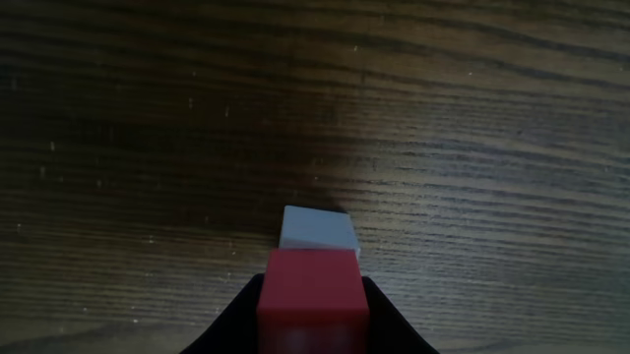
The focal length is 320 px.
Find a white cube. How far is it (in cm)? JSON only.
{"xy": [317, 229], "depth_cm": 10.9}
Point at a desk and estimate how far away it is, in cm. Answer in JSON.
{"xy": [117, 117], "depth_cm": 11.4}
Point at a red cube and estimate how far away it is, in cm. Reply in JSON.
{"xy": [314, 289], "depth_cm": 7.9}
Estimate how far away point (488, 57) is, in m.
0.112
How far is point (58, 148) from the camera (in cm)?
11.7
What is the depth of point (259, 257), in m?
0.132
